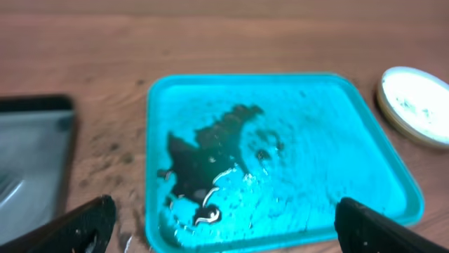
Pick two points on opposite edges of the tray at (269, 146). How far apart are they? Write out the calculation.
Real size ≈ 41.6 cm
Opposite edges: (146, 164), (400, 160)
Size in pixels = √((400 − 146)² + (164 − 160)²) = 254 px
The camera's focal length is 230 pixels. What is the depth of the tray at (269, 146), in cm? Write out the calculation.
Distance = focal length × real size ÷ size in pixels = 230 × 41.6 ÷ 254 = 37.7 cm
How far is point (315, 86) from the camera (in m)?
0.478
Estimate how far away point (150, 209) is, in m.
0.292
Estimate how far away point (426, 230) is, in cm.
33.5
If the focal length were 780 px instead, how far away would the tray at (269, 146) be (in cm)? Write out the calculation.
Distance = focal length × real size ÷ size in pixels = 780 × 41.6 ÷ 254 = 127.7 cm
